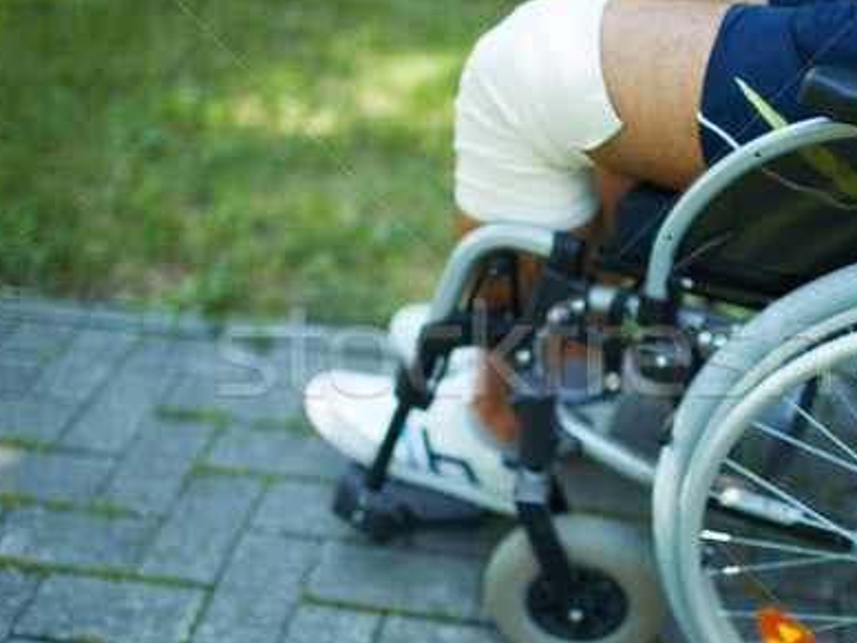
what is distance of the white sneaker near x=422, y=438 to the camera Depth: 1.57 meters.
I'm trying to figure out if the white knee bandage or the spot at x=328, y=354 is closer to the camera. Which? The white knee bandage sits closer.
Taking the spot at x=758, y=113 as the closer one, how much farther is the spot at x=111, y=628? The spot at x=111, y=628 is farther by 0.29 meters.
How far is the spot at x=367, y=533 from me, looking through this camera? 1.58 meters, roughly.
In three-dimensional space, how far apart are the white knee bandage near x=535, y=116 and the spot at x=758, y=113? I'd say 0.21 meters.
